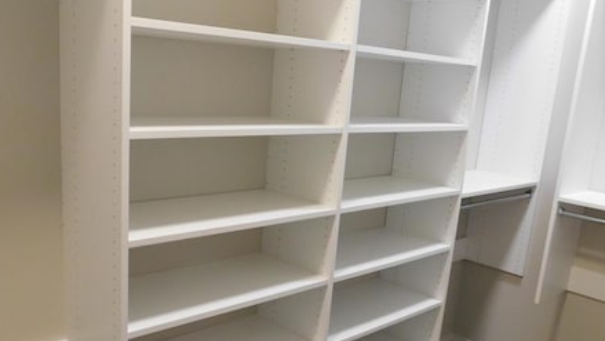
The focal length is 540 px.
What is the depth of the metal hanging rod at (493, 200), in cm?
286.5
